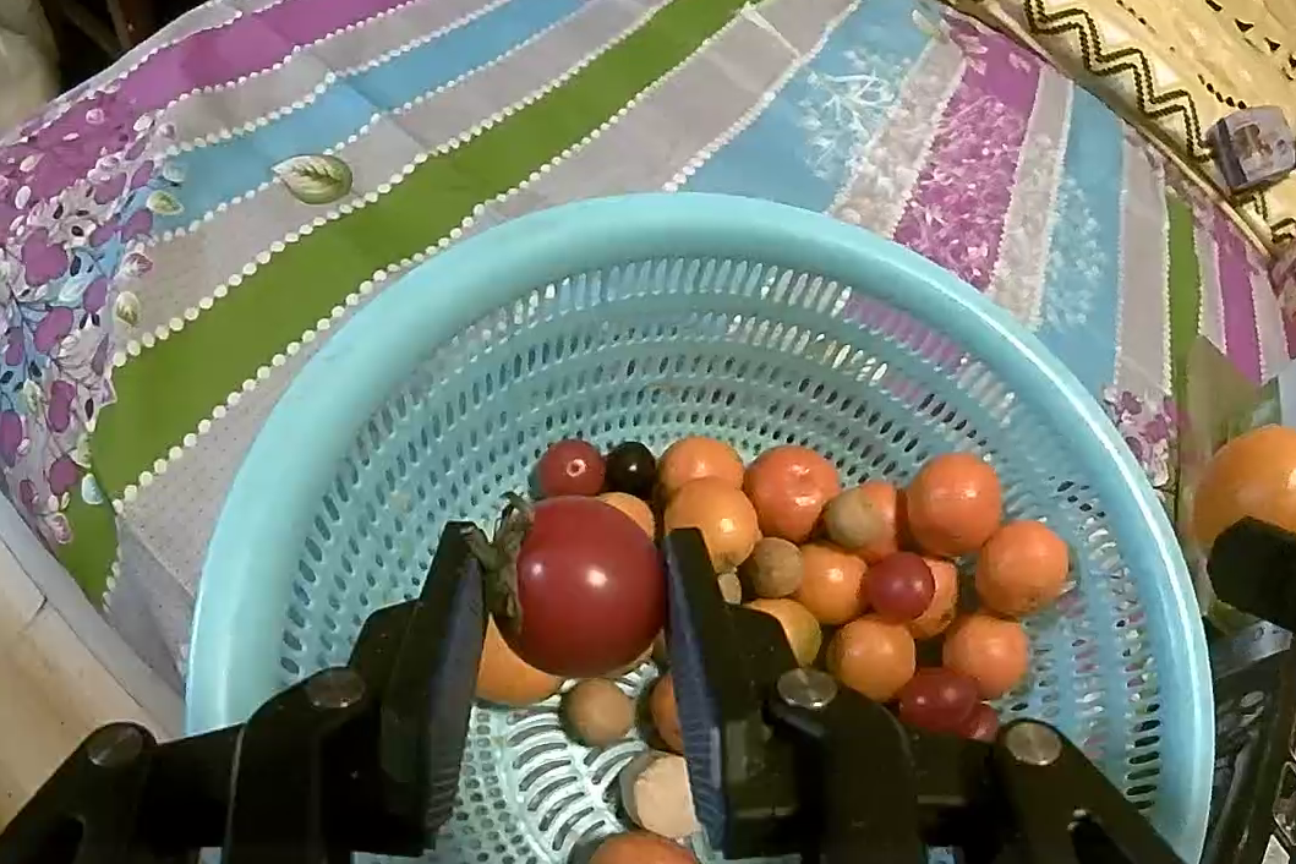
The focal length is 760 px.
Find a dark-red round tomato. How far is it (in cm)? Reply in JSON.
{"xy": [589, 586], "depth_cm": 10.5}
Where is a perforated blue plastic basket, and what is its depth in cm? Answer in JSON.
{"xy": [293, 425], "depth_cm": 18.8}
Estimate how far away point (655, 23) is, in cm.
50.3
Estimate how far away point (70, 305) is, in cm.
30.2
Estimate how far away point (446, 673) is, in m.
0.08
